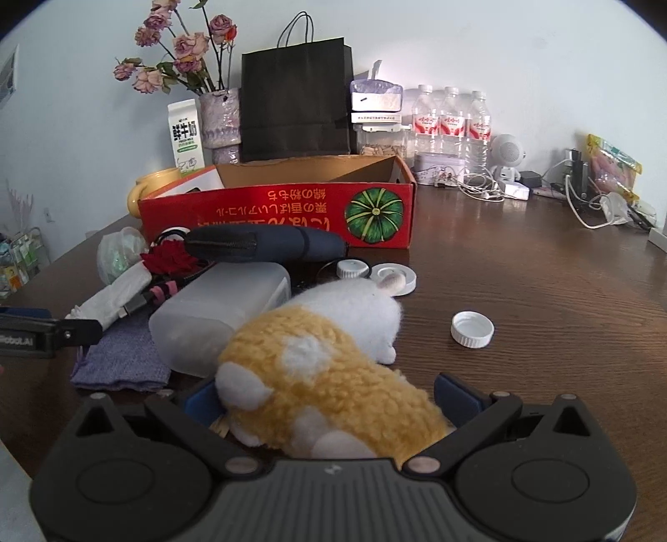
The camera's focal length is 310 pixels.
- the surface at (x=472, y=98) distance to camera: 55.3 cm
- camera depth of the surface at (x=525, y=237): 35.6 cm
- depth of the surface at (x=532, y=369): 17.0 cm
- the surface at (x=359, y=102) distance to camera: 52.7 cm
- the surface at (x=109, y=356) distance from viewpoint: 18.0 cm
- depth of the surface at (x=268, y=196): 29.9 cm
- estimated depth of the surface at (x=369, y=189): 28.5 cm
